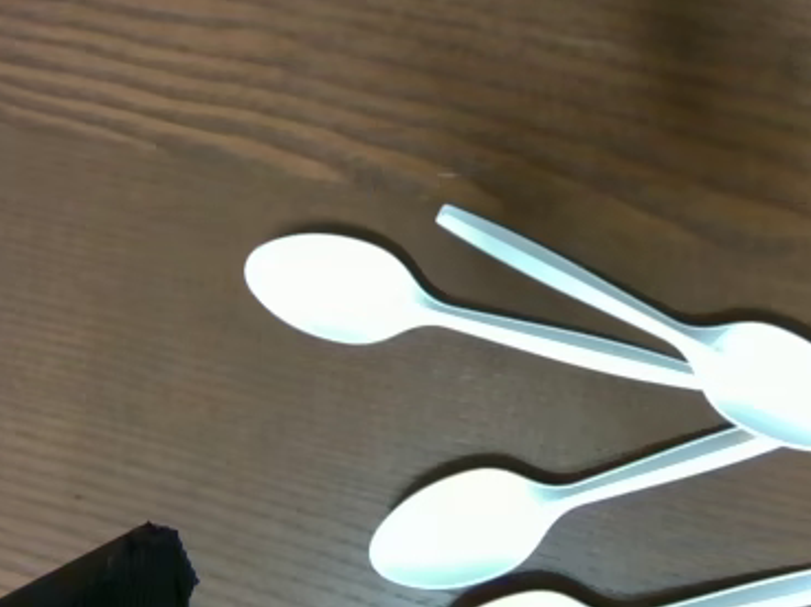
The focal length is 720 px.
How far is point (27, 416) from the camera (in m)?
0.270
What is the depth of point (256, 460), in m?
0.263
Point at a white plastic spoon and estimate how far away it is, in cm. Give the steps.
Position in the image: (324, 278)
Opposite edges: (247, 265), (693, 377)
Size in pixels = √((693 − 247)² + (377 − 265)²) = 460 px
True size ≈ 16.7 cm
Distance from the camera = focal length × true size ÷ size in pixels = 720 × 16.7 ÷ 460 = 26.1 cm
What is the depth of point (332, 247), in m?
0.259
